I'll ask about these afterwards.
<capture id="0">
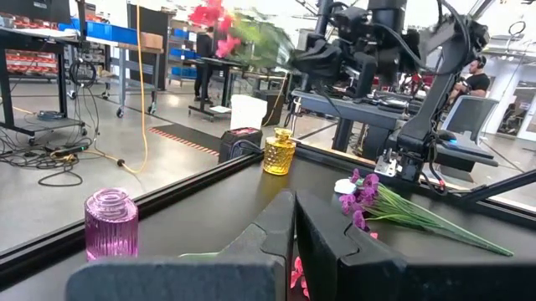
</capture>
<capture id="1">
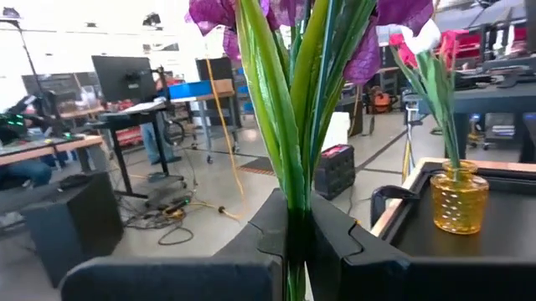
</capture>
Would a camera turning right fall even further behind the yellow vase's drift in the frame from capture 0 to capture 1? No.
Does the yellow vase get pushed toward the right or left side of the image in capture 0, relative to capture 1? Left.
